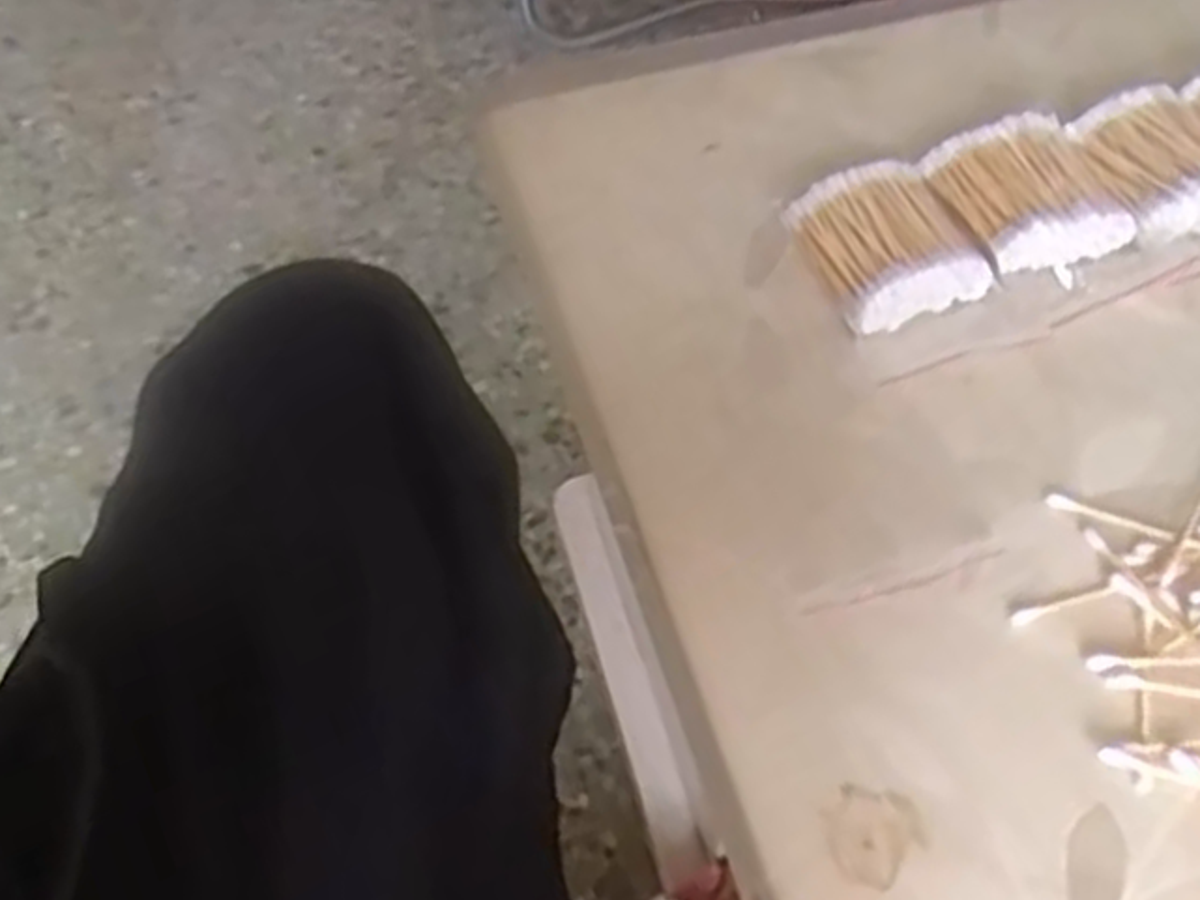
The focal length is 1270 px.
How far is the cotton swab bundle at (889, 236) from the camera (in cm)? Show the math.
Edge pixels: (842, 171), (930, 313)
Physical size: about 7.2 cm
Size in pixels = sqrt((930 - 842)^2 + (313 - 171)^2) = 167 px
Distance = focal length * physical size / size in pixels = 1270 * 7.2 / 167 = 54.8 cm
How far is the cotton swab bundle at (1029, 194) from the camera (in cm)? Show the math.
Edge pixels: (977, 129), (1080, 262)
Physical size: about 7.4 cm
Size in pixels = sqrt((1080 - 977)^2 + (262 - 129)^2) = 168 px
Distance = focal length * physical size / size in pixels = 1270 * 7.4 / 168 = 55.9 cm
